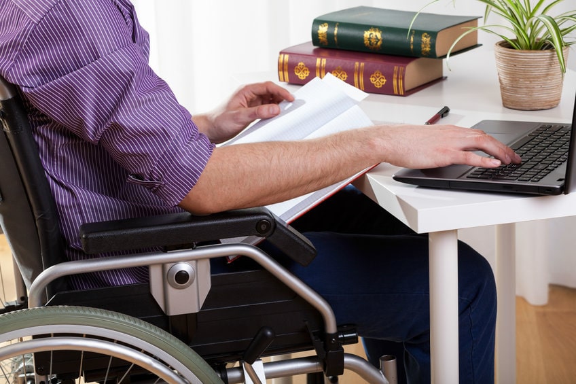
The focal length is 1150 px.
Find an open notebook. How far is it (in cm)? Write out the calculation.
Pixel: (309, 124)
Edge pixels: (250, 242), (337, 79)
Apparent span = √((337 - 250)² + (242 - 79)²) = 185 px
Physical span ≈ 28.3 cm
Depth = focal length × physical span / apparent span = 1150 × 28.3 / 185 = 175.9 cm
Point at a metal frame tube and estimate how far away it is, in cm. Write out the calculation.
Pixel: (183, 257)
Edge pixels: (47, 268), (327, 303)
Apparent span = √((327 - 47)² + (303 - 268)²) = 282 px
Physical span ≈ 36.6 cm
Depth = focal length × physical span / apparent span = 1150 × 36.6 / 282 = 149.3 cm
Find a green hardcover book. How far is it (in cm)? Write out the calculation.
Pixel: (393, 31)
Edge pixels: (312, 28), (477, 37)
Apparent span = √((477 - 312)² + (37 - 28)²) = 165 px
Physical span ≈ 29.5 cm
Depth = focal length × physical span / apparent span = 1150 × 29.5 / 165 = 205.6 cm
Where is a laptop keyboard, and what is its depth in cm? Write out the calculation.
Pixel: (533, 155)
Edge pixels: (466, 177), (570, 131)
Apparent span = √((570 - 466)² + (177 - 131)²) = 114 px
Physical span ≈ 15.6 cm
Depth = focal length × physical span / apparent span = 1150 × 15.6 / 114 = 157.4 cm
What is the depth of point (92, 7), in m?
1.474
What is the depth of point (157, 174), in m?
1.510
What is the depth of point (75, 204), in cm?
155.0
